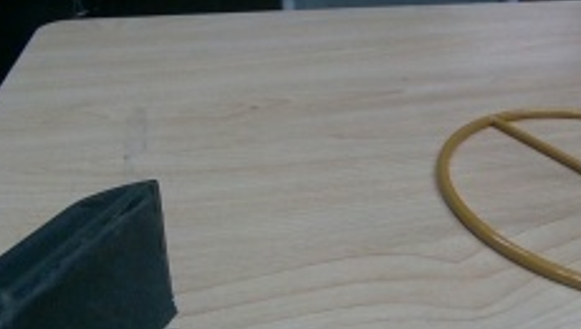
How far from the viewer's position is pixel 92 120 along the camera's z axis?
0.321 meters

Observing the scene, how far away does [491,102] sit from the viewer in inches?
12.87

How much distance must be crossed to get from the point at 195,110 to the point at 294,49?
11.8cm

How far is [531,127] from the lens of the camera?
11.59 inches

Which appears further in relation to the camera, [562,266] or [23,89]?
[23,89]

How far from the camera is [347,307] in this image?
7.25 inches

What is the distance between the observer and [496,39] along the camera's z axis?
0.435m

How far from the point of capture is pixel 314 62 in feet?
1.293

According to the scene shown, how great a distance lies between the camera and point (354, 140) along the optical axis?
289 mm

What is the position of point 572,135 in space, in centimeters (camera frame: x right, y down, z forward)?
(15.6, -1.6, 28.5)

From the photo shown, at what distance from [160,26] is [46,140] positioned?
20.0 centimetres

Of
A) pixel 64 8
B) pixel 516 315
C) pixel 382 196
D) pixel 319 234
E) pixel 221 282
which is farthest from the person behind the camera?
pixel 64 8

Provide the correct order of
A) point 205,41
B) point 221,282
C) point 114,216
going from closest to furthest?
1. point 114,216
2. point 221,282
3. point 205,41

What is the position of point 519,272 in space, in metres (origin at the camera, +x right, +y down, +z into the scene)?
(0.085, 0.040, 0.194)

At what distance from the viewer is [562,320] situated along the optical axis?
172 mm

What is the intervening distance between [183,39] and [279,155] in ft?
0.665

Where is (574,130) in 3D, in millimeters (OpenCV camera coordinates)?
(159, -20, 289)

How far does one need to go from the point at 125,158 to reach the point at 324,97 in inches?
4.76

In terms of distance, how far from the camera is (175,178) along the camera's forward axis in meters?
0.263

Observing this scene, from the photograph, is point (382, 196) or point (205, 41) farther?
point (205, 41)

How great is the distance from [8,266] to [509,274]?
0.170 metres

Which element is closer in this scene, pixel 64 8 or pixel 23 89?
pixel 23 89

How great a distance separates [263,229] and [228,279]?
0.102 feet
